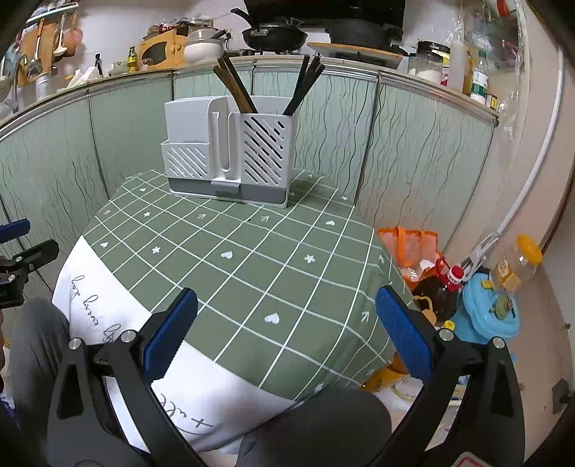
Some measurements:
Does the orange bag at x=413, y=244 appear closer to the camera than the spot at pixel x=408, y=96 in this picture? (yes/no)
no
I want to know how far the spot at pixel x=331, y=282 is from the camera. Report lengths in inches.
roughly 10.2 inches
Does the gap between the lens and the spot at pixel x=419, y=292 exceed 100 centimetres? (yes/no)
no
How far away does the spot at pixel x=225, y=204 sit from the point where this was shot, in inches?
roughly 15.0 inches
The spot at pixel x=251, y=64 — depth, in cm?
roughly 64.0 centimetres
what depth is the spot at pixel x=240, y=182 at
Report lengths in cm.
roughly 36.3 centimetres
